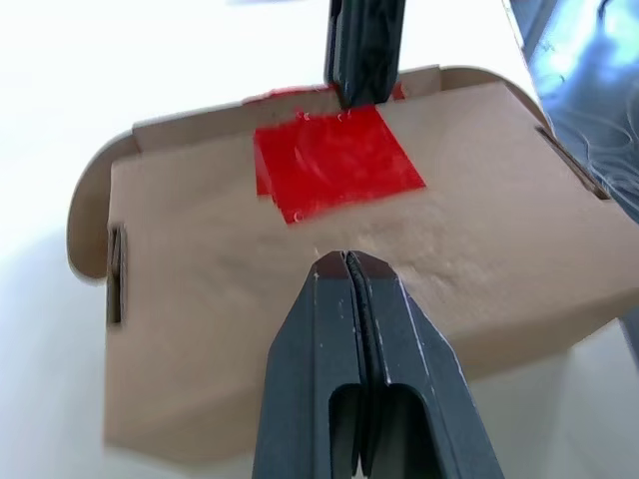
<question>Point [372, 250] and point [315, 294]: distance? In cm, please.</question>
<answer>About 4.3cm</answer>
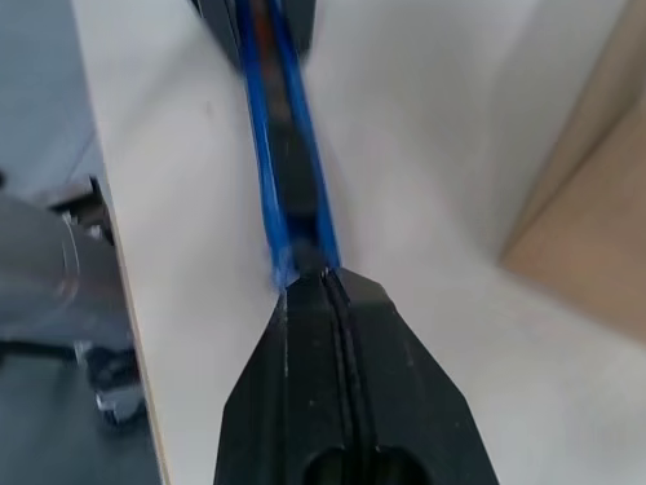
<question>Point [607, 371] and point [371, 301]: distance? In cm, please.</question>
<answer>About 8.4cm</answer>
